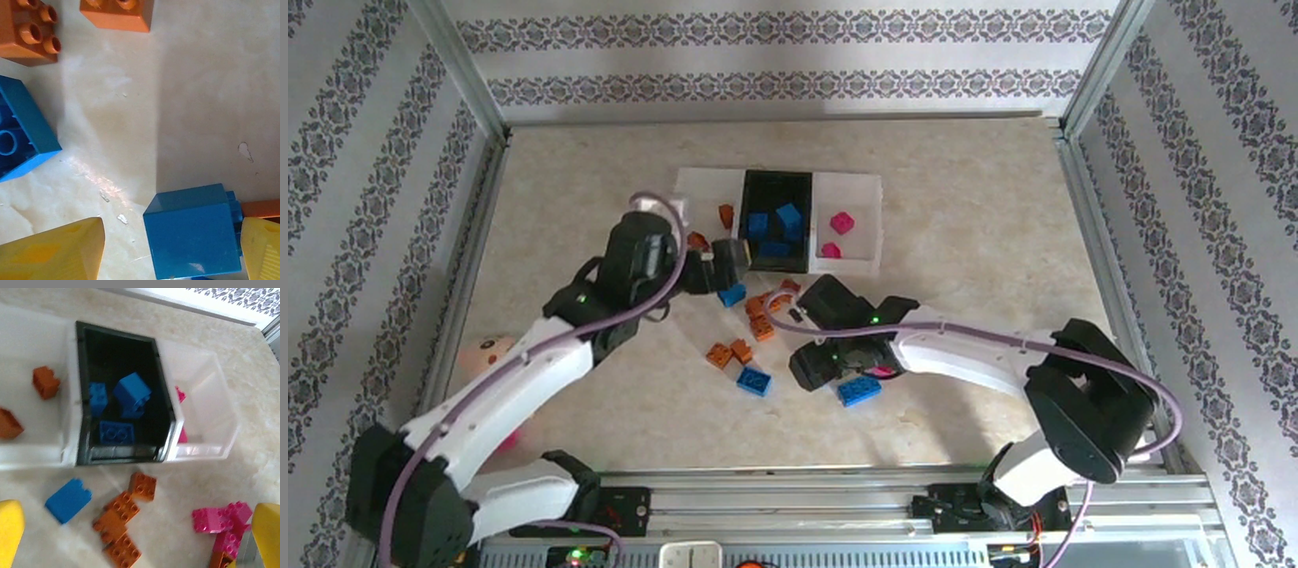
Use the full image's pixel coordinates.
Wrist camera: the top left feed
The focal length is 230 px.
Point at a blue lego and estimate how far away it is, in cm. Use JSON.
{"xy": [192, 233], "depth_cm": 9.9}
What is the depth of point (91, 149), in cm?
13.5
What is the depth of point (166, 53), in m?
0.13
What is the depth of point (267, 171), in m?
0.12
